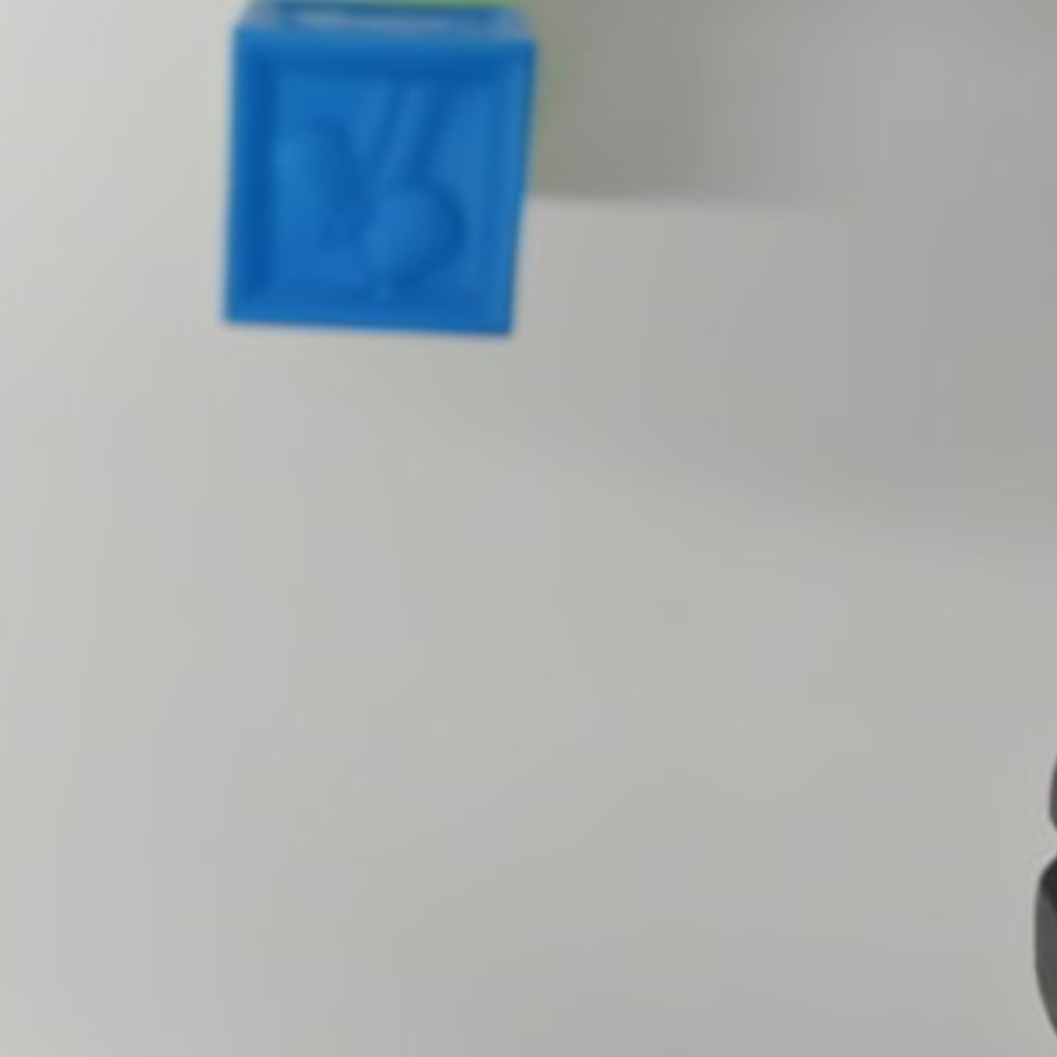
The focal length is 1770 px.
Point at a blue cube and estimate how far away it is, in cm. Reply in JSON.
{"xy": [379, 113], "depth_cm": 31.3}
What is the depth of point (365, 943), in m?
0.48
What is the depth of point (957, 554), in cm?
44.4
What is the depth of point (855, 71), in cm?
41.1
